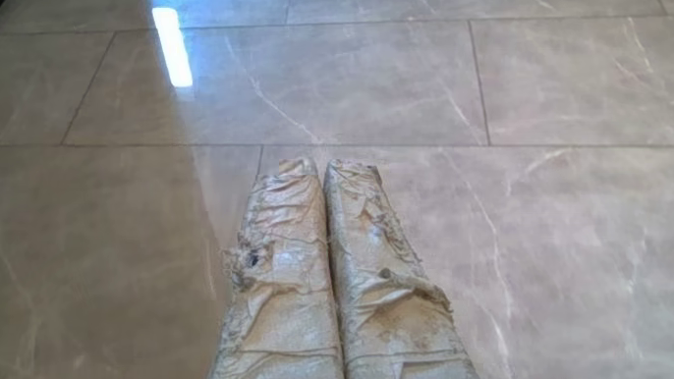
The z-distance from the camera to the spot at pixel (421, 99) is 50 inches.
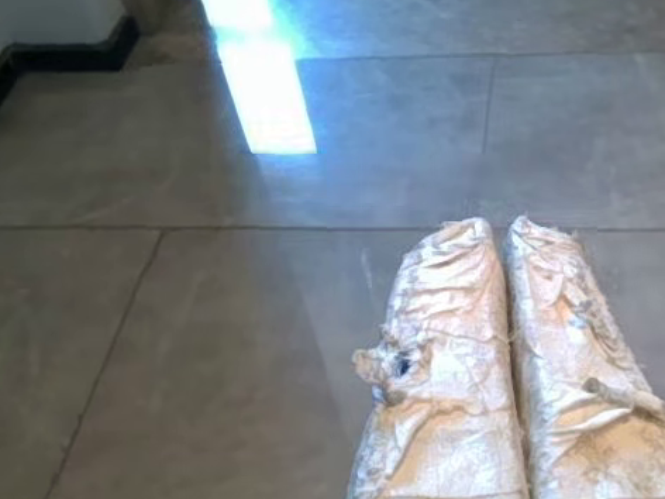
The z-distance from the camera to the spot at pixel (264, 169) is 50 inches.
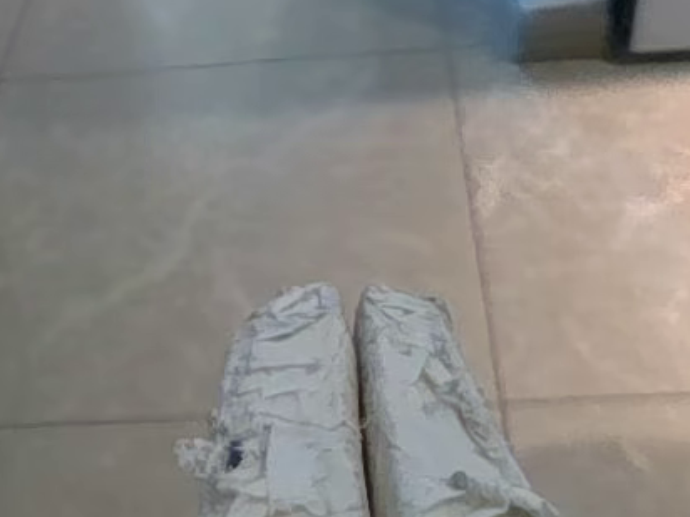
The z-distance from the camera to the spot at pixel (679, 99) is 54 inches.
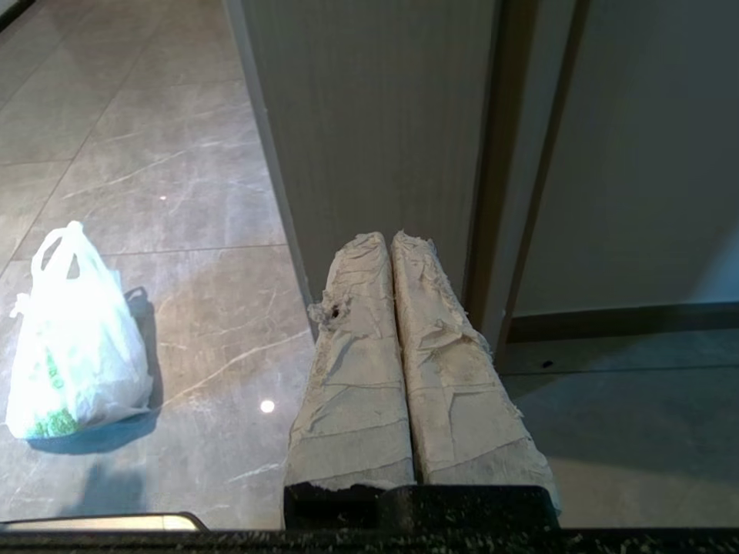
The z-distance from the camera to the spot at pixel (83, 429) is 31 inches.
